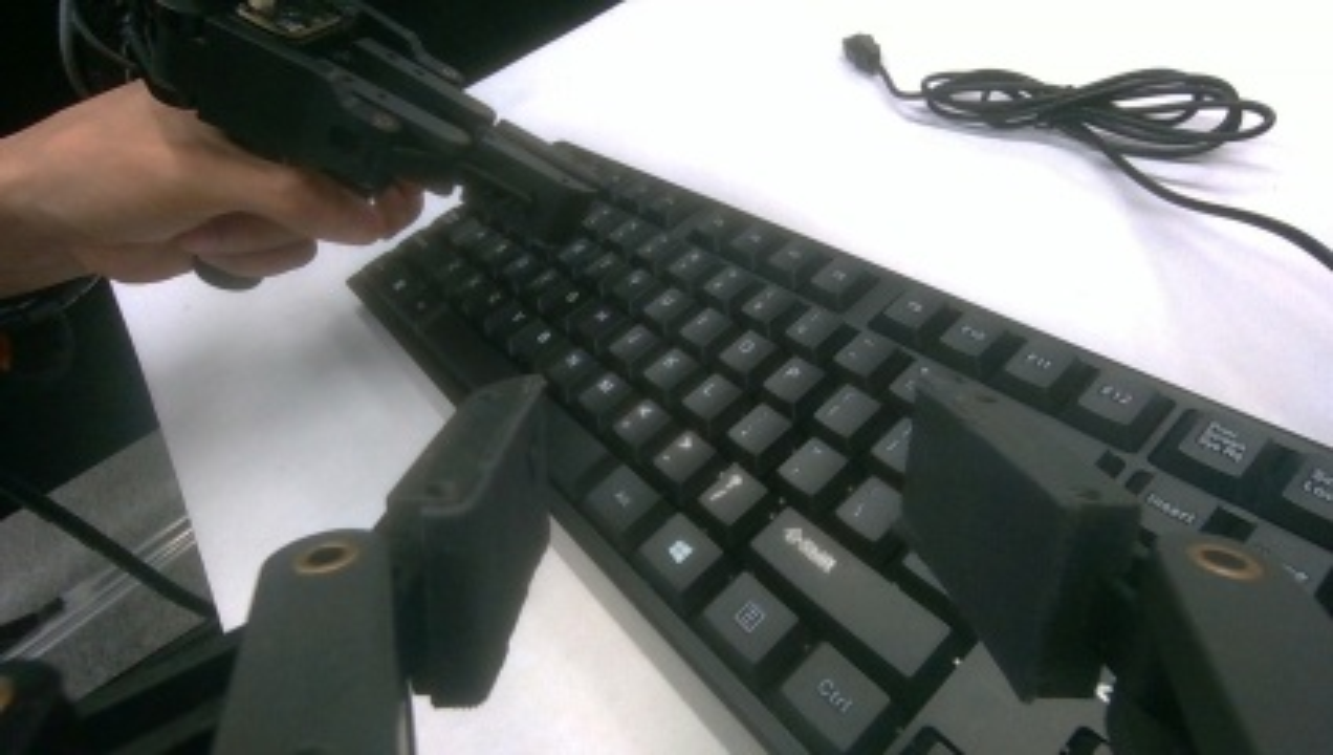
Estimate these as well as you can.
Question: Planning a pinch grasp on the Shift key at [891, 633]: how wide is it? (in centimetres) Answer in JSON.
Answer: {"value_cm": 1.5}

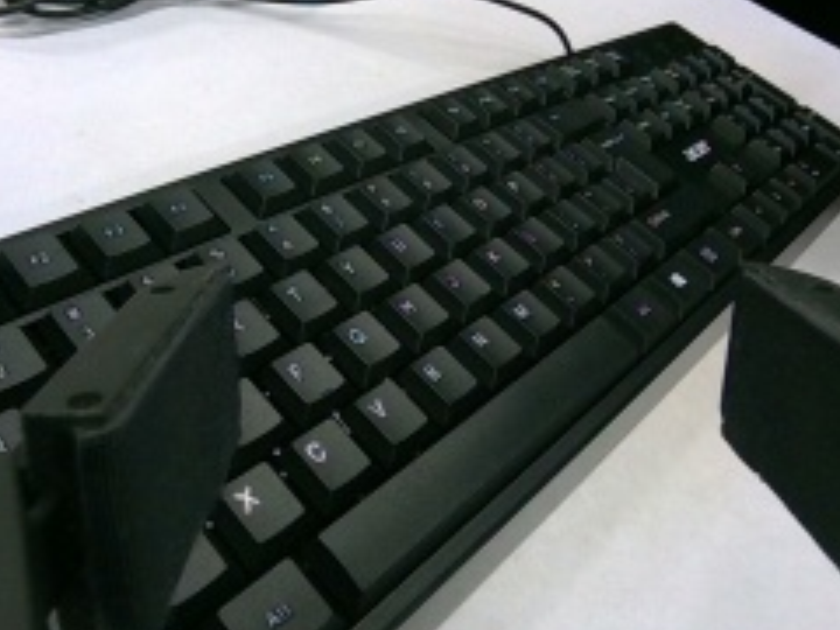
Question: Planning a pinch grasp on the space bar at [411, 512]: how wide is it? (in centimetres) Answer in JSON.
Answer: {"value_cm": 1.6}

